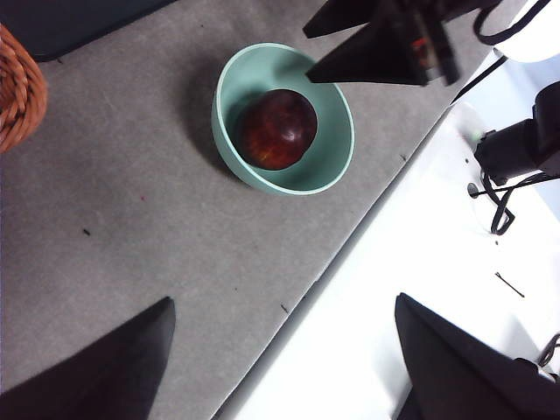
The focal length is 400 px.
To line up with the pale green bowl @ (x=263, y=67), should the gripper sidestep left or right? Left.
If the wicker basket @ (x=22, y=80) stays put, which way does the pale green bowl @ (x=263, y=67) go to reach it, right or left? Left.
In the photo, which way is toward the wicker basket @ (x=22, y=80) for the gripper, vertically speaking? Up.
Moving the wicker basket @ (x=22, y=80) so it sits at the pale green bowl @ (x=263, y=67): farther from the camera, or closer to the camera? Farther.
